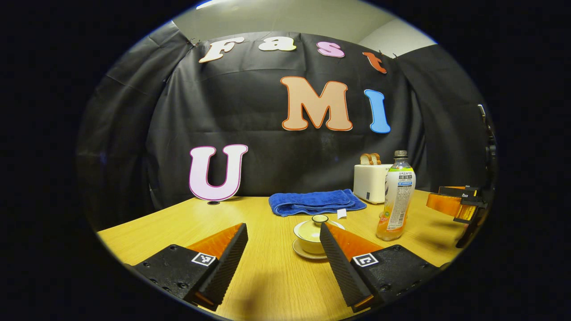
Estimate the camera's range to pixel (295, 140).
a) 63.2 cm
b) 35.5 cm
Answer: a)
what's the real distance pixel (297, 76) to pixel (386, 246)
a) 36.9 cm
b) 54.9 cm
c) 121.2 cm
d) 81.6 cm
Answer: d)
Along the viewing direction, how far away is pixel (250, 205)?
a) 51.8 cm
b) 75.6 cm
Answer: a)
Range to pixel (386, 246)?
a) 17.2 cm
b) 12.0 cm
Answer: a)
